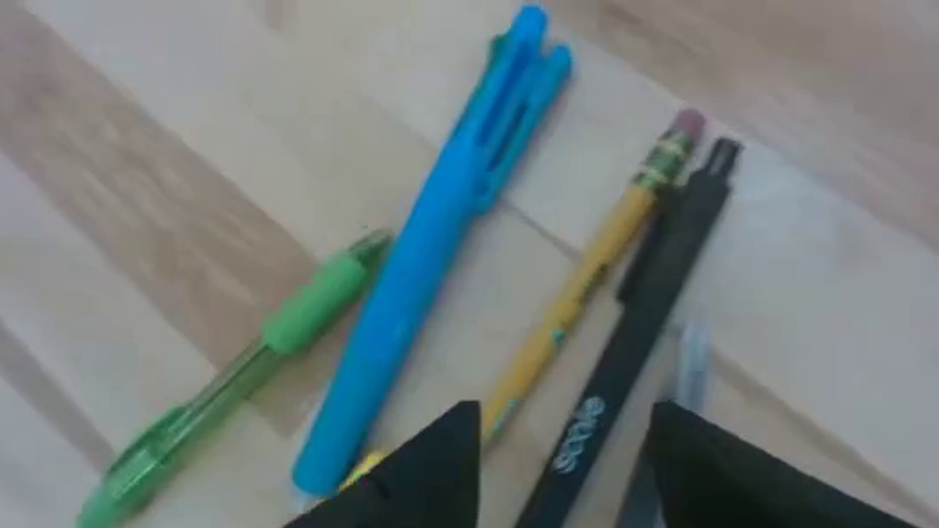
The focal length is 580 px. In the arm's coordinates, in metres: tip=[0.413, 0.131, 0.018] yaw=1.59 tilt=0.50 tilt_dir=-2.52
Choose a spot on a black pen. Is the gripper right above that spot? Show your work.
Black pen: pixel (597, 396)
Where the gripper would land: (590, 409)
Offset right in the picture ~ 0.001 m
Offset up in the picture ~ 0.003 m
Picture right, in the arm's axes = (cos(yaw), sin(yaw)) = (cos(1.59), sin(1.59)) = (-0.019, 1.000)
Picture up, in the arm's axes = (-sin(yaw), cos(yaw)) = (-1.000, -0.019)
Move = offset right * picture right + offset up * picture up = 0.001 * (-0.019, 1.000) + 0.003 * (-1.000, -0.019) = (-0.003, 0.001) m
Goal = tip + move = (0.413, 0.131) + (-0.003, 0.001) = (0.410, 0.132) m
Length of the move = sqrt((-0.003)**2 + 0.001**2) = 0.003 m
Lined up (within 0.02 m)? 0.003 < 0.02, so yes
